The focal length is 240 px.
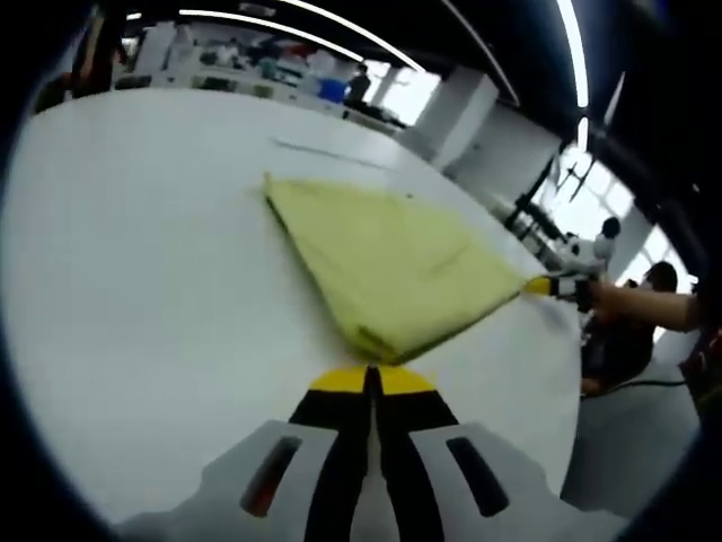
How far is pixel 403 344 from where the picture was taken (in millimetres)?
140

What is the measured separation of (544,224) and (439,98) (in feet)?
13.77

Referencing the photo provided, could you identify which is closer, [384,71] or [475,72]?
[475,72]

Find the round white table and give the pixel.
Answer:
[147,294]

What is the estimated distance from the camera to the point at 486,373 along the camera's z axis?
164mm

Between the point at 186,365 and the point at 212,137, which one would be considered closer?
the point at 186,365

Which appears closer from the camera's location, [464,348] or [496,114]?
[464,348]

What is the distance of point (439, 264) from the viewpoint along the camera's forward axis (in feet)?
0.82

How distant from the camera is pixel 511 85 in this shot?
9.243 ft

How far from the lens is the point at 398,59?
4.24m

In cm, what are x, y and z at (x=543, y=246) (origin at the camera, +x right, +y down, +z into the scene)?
(154.6, -16.3, 173.7)

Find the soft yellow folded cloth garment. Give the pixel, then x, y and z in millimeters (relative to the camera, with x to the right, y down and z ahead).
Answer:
[395,265], at (21, 1, 204)

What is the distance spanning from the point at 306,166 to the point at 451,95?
181.64 inches

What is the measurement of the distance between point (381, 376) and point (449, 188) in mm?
754

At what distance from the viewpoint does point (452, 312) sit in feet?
0.65

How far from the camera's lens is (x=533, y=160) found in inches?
135.81

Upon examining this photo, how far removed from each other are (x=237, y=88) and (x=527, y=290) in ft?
15.90

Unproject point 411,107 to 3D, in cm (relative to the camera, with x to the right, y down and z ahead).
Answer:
(88.2, -340.8, 434.6)

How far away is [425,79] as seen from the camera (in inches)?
158.99
